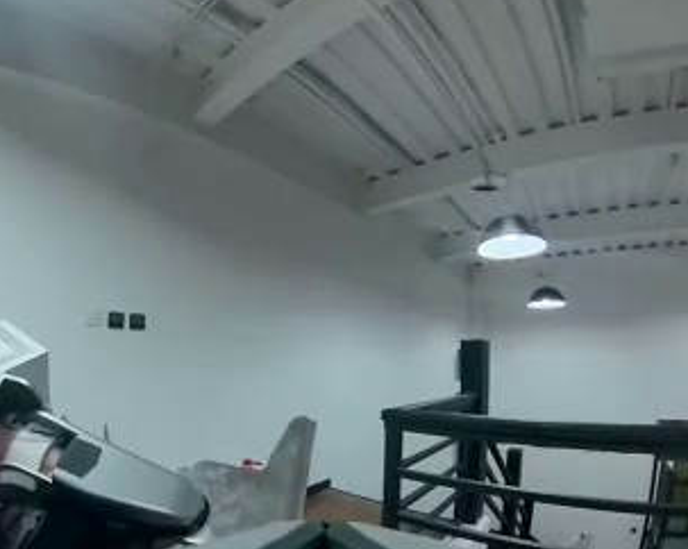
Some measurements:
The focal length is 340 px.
How much distance separates the camera from pixel column 364, row 321?
The depth is 11.3 ft.
How much distance separates the camera from pixel column 373, row 391?
The depth is 11.3 ft.
How much distance separates the camera from pixel column 541, row 155?
The depth is 8.6 ft.
How much distance separates the camera from pixel column 282, row 137?
The depth is 9.2 ft.
How much distance separates the camera from pixel column 464, row 114?
The depth is 8.5 ft.
How much distance separates the camera from pixel column 123, row 321?
The depth is 5.5 ft.
Could you tell me how far apart pixel column 364, row 321 and pixel column 282, row 137 really are?
approx 6.1 ft
Depth to pixel column 341, row 411, please.
Somewhere near 9.8 ft.
